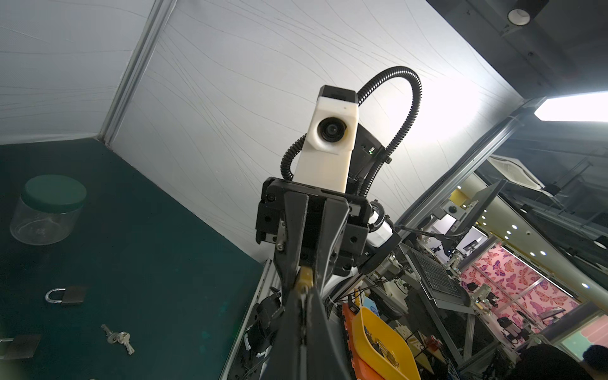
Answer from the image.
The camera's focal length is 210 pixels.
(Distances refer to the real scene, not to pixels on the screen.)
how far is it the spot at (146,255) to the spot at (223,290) 8.5 inches
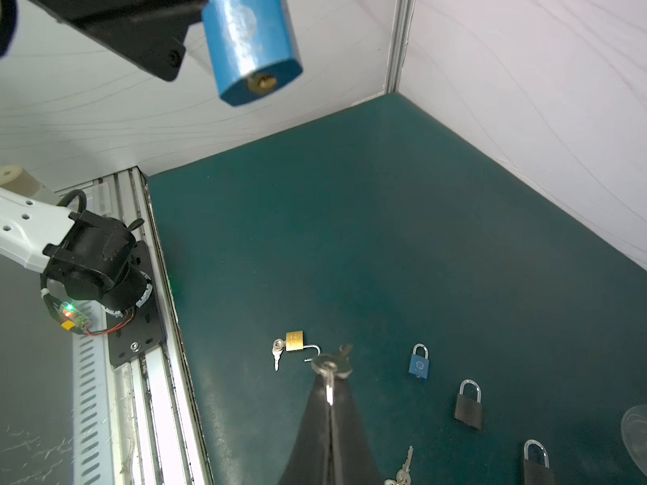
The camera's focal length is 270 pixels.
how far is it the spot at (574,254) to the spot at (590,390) 8.8 inches
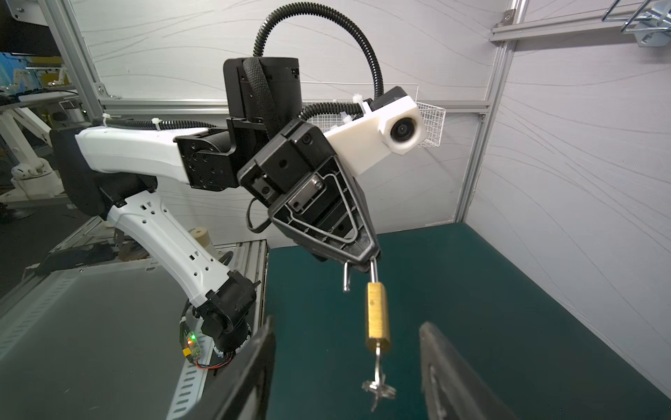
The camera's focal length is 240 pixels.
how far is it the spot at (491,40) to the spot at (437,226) 21.9 inches
